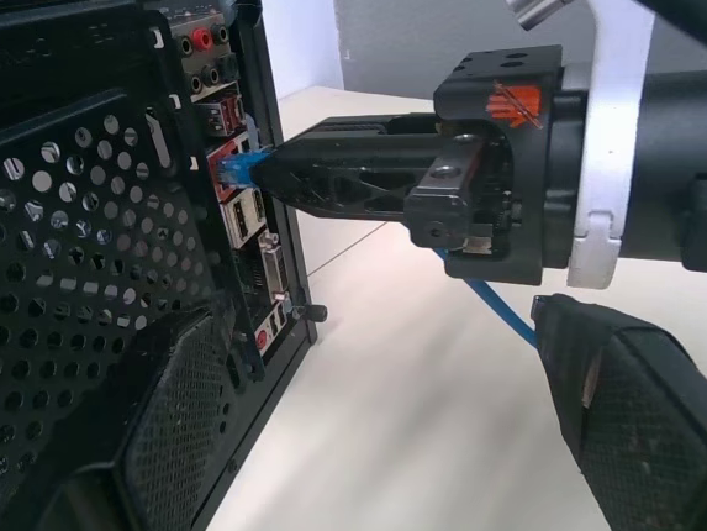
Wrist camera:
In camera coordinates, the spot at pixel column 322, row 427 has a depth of 239 mm.
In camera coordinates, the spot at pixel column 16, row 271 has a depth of 110 mm.
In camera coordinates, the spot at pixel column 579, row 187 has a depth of 116 mm.
